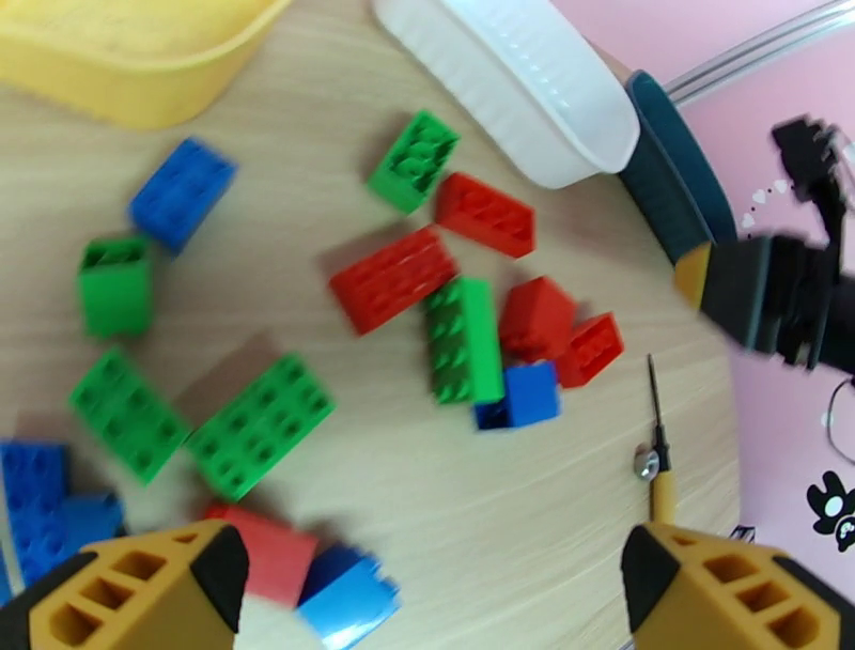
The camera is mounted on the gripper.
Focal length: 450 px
(1) If a spotlight crossed the photo starting at the right edge, would it light the white bin at (568, 97) before or after lighting the centre?
Solution: Before.
(2) Swinging the camera left or right: which one points it more away from the blue brick at (176, 199)?
Solution: Right.
(3) If this image were split down the middle into two tiles, which tile would hold the part of the yellow bin at (140, 64), right or left?
Solution: Left.
(4) If the camera turned toward the white bin at (568, 97) and badly overshot, from which edge of the view would the white bin at (568, 97) leave, right or left?
Solution: Left.
